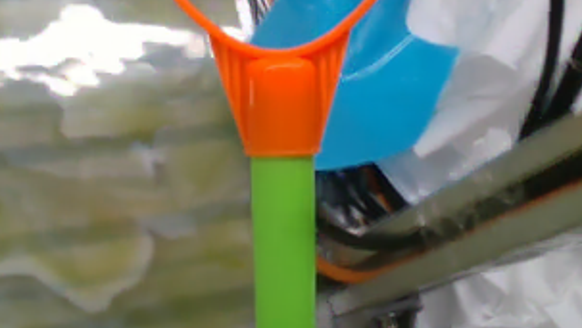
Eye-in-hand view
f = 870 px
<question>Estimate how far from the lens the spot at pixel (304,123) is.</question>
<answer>5.8in</answer>
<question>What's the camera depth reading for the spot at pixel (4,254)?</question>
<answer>14.3in</answer>
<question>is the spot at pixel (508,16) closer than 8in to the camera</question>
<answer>no</answer>
